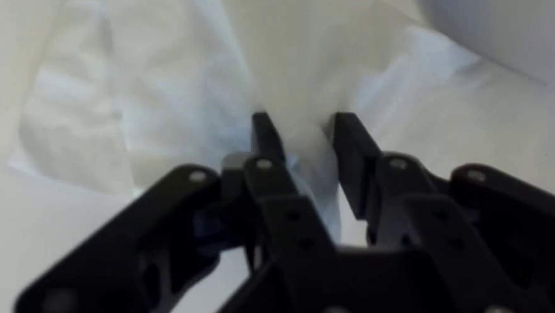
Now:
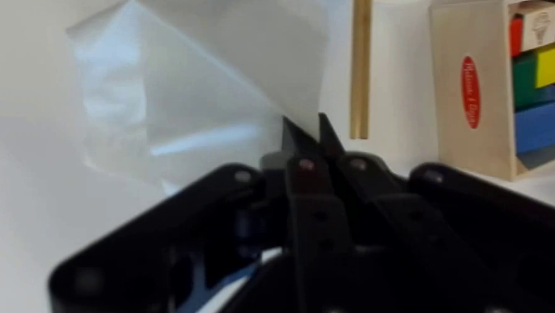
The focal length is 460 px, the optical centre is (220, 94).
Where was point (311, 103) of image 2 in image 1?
moved
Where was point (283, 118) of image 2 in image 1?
moved
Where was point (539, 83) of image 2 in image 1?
out of view
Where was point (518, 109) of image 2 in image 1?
out of view
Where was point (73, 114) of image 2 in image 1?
hidden
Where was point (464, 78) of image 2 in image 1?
out of view
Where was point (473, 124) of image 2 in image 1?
out of view
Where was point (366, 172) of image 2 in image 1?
on the gripper
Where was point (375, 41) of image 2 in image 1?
out of view
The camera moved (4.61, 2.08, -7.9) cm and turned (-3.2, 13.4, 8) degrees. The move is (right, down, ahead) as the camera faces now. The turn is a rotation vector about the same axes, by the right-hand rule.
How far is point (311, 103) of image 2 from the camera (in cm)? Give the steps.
Match in image 1: it moved, so can't triangulate
Estimated depth ~ 16.8 cm
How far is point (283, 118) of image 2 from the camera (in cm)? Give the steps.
Match in image 1: it moved, so can't triangulate
Estimated depth ~ 16.5 cm
